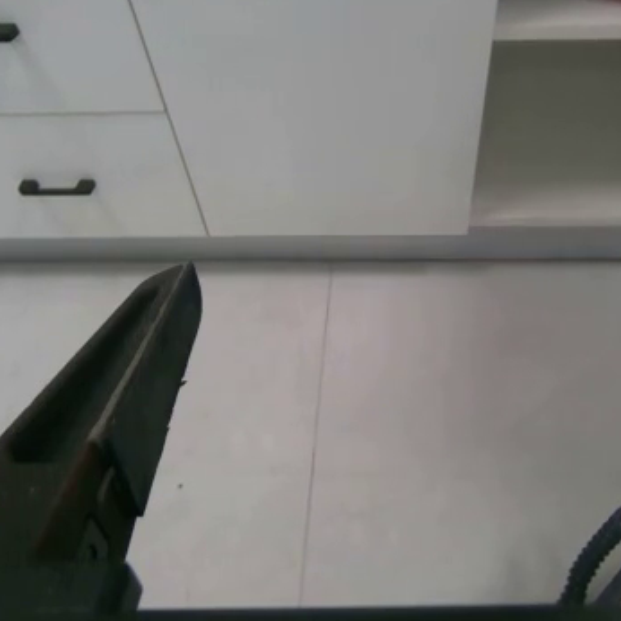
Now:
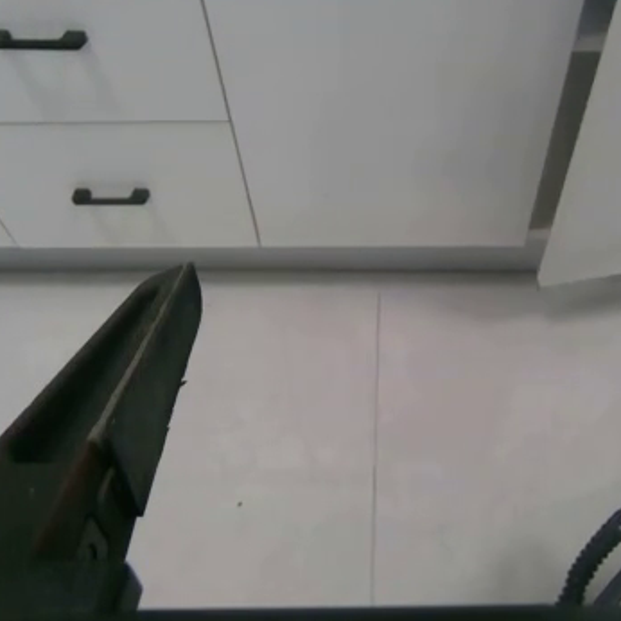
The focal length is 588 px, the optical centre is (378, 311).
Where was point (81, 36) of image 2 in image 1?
[12, 29]
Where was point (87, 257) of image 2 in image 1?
[43, 249]
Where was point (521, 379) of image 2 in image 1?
[464, 367]
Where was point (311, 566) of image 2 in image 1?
[244, 548]
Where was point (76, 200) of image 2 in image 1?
[23, 190]
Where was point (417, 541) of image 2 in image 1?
[350, 524]
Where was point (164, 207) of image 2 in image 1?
[111, 197]
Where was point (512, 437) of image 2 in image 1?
[451, 423]
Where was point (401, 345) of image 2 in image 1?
[348, 334]
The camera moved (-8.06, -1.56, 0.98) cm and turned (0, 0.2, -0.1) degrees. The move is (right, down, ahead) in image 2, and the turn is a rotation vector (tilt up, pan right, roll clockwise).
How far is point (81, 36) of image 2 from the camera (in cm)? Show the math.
Match in image 1: (12, 29)
Lens distortion: too large to triangulate
Estimated depth: about 58.7 cm
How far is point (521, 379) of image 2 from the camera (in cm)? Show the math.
Match in image 1: (464, 367)
Lens distortion: small
Without the rotation = (464, 367) rotated by (0, -0.2, 0.1) degrees = (462, 367)
Disparity in x = 462 - 521 = -59 px
Pixels from centre = 462 - 378 = 84 px
Depth = (focal length * move right - pixels from centre * move ahead) / disparity = (588 * (-8.06) - 84 * 0.98) / (-59) = (-4739.28 - 82.32) / (-59) = -4821.6 / (-59) = 81.7 cm
